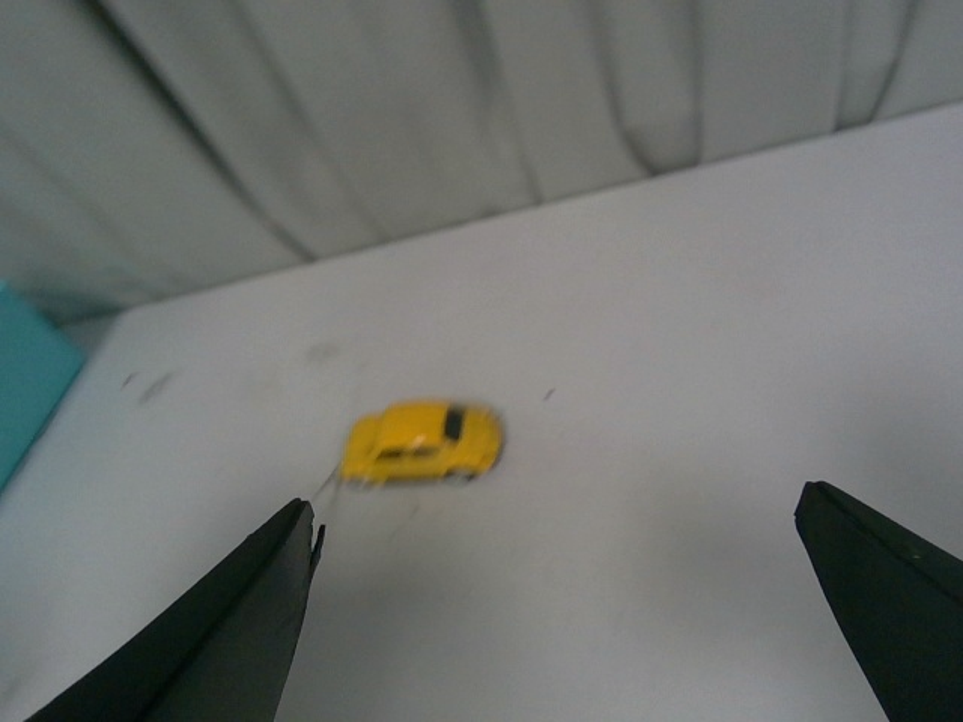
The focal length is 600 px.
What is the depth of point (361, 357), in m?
0.47
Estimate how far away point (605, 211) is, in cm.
47.6
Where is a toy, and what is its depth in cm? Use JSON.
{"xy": [419, 439], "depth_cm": 33.6}
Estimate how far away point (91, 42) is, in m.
0.40
